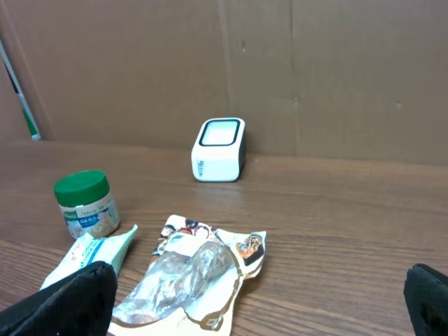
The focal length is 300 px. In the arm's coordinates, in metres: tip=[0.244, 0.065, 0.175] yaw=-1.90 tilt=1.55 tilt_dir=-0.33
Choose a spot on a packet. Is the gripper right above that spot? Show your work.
Packet: pixel (178, 303)
Going straight down, the gripper lands: below the image
Error right in the image ≈ -0.096 m
Error up in the image ≈ 0.138 m
Image right, in the arm's axes = (cos(yaw), sin(yaw)) = (cos(-1.90), sin(-1.90)) = (-0.323, -0.946)
Image up, in the arm's axes = (-sin(yaw), cos(yaw)) = (0.946, -0.323)
Move = error right × image right + error up × image up = -0.096 × (-0.323, -0.946) + 0.138 × (0.946, -0.323) = (0.162, 0.046) m
Target = tip + move = (0.244, 0.065) + (0.162, 0.046) = (0.406, 0.111) m
Distance to move = √(0.162² + 0.046²) = 0.168 m
Lined up (within 0.02 m)? 0.168 ≥ 0.02, so no
